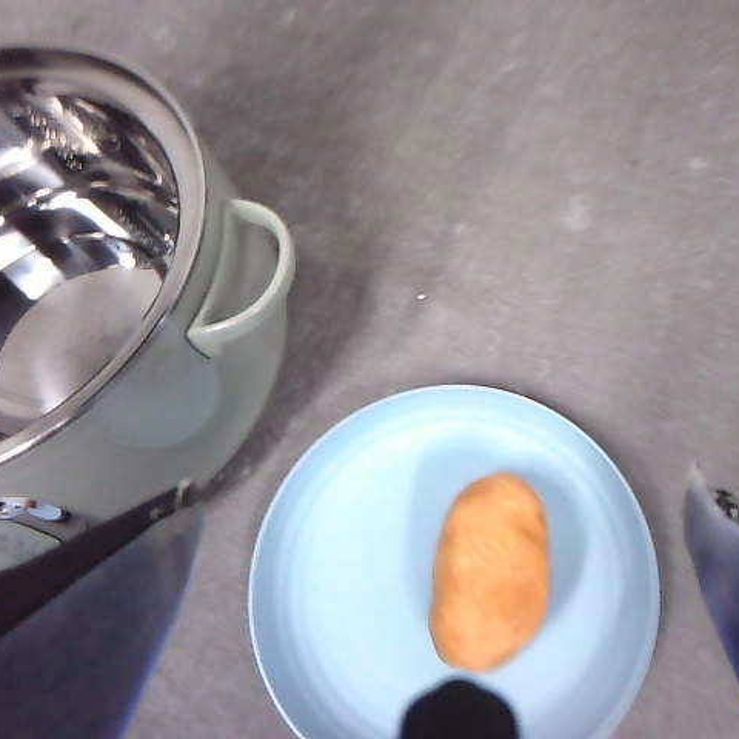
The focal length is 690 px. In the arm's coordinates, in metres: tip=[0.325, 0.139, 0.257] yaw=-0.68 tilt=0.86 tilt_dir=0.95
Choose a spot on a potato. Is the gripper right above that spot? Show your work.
Potato: pixel (491, 555)
Spot straight below the gripper: (472, 630)
Offset right in the image ≈ 0.010 m
Offset up in the image ≈ 0.031 m
Image right, in the arm's axes = (cos(yaw), sin(yaw)) = (cos(-0.68), sin(-0.68)) = (0.778, -0.629)
Image up, in the arm's axes = (-sin(yaw), cos(yaw)) = (0.629, 0.778)
Move = offset right · image right + offset up · image up = 0.010 · (0.778, -0.629) + 0.031 · (0.629, 0.778) = (0.027, 0.018) m
Target = tip + move = (0.325, 0.139) + (0.027, 0.018) = (0.352, 0.157) m
Length of the move = √(0.027² + 0.018²) = 0.032 m
Lined up (within 0.02 m)? 0.032 ≥ 0.02, so no
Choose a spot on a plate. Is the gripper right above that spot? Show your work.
Plate: pixel (341, 565)
Spot straight below the gripper: (472, 630)
Offset right in the image ≈ -0.069 m
Offset up in the image ≈ 0.038 m
Image right, in the arm's axes = (cos(yaw), sin(yaw)) = (cos(-0.68), sin(-0.68)) = (0.778, -0.629)
Image up, in the arm's axes = (-sin(yaw), cos(yaw)) = (0.629, 0.778)
Move = offset right · image right + offset up · image up = -0.069 · (0.778, -0.629) + 0.038 · (0.629, 0.778) = (-0.030, 0.073) m
Target = tip + move = (0.325, 0.139) + (-0.030, 0.073) = (0.295, 0.212) m
Length of the move = √((-0.030)² + 0.073²) = 0.079 m
Lined up (within 0.02 m)? 0.079 ≥ 0.02, so no
